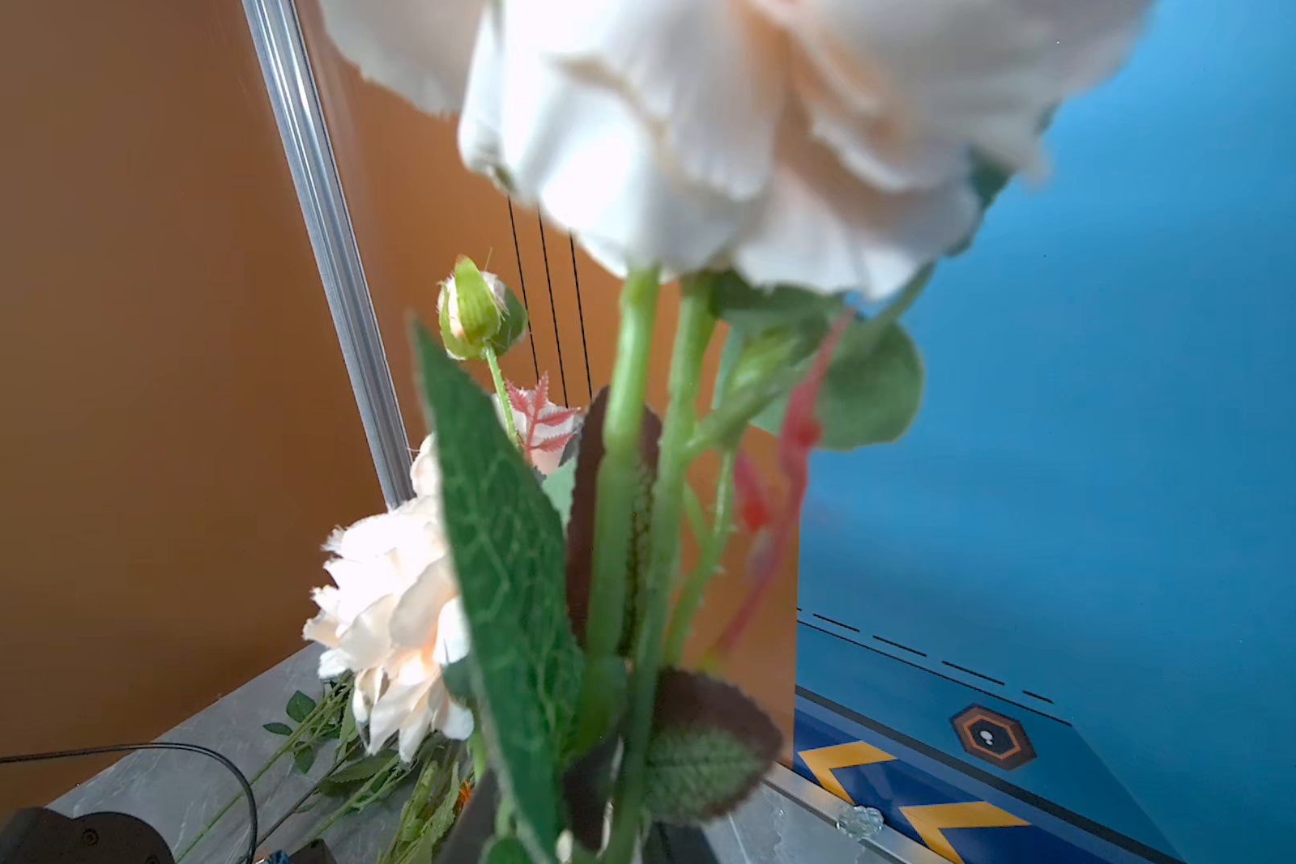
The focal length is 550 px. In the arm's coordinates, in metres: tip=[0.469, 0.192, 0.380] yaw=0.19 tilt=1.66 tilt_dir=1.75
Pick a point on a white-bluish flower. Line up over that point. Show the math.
White-bluish flower: pixel (764, 133)
Going straight down, the gripper lands at: (580, 778)
Gap right in the picture ≈ 0.027 m
Gap up in the picture ≈ -0.015 m (as if seen from straight overhead; perspective puts the point's pixel above the landing spot)
Picture right, in the arm's axes = (cos(yaw), sin(yaw)) = (cos(0.19), sin(0.19)) = (0.982, 0.189)
Picture up, in the arm's axes = (-sin(yaw), cos(yaw)) = (-0.189, 0.982)
Move = gap right × picture right + gap up × picture up = 0.027 × (0.982, 0.189) + (-0.015) × (-0.189, 0.982) = (0.029, -0.010) m
Goal = tip + move = (0.469, 0.192) + (0.029, -0.010) = (0.498, 0.182) m
Length of the move = √(0.029² + (-0.010)²) = 0.031 m
Already lined up (within 0.02 m)? 0.031 ≥ 0.02, so no
